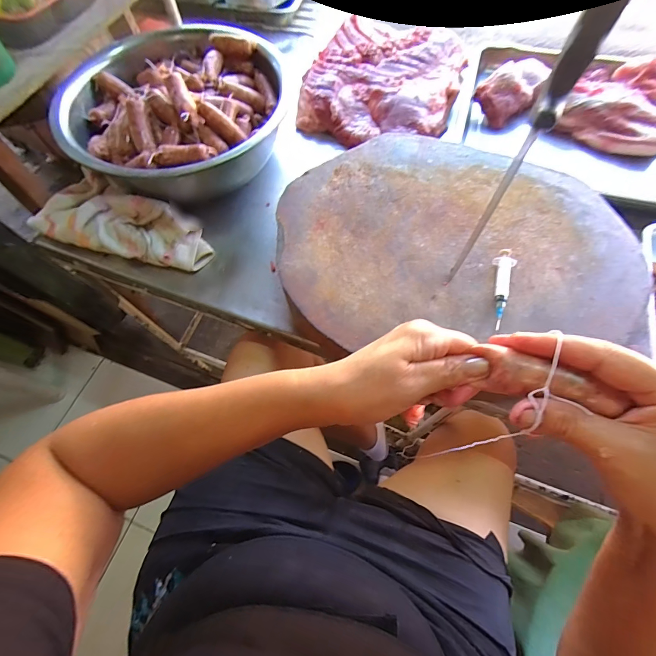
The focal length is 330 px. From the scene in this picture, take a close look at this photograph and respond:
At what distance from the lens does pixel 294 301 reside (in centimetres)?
40.4

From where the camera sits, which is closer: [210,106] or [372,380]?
[372,380]

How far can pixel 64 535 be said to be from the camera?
0.213m

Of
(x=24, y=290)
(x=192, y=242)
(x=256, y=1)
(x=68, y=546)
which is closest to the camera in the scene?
(x=68, y=546)

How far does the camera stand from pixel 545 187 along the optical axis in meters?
0.474

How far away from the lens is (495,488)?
474mm

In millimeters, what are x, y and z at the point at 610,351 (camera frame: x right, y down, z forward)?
(158, 13, 187)

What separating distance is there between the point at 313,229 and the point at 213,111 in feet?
0.818

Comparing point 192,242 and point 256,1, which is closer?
point 192,242

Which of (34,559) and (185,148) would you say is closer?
(34,559)

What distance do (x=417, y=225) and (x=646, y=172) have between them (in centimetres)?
49.9

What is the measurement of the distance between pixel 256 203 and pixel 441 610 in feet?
2.091

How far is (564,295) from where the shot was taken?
0.400 metres

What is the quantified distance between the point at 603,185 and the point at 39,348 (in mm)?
1591

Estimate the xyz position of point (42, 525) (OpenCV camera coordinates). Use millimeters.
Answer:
(-181, 125, 212)

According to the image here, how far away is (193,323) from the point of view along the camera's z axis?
3.450 ft

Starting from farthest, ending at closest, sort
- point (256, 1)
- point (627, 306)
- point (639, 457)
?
point (256, 1), point (627, 306), point (639, 457)

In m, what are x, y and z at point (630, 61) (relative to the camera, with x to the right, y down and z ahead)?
(0.569, -0.501, 0.628)

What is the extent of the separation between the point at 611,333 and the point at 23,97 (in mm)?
896

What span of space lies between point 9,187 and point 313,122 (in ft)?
2.250

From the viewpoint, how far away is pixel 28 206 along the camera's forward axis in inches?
30.82

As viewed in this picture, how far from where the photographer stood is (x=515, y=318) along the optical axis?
1.278 feet

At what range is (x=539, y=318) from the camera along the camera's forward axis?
0.387 m
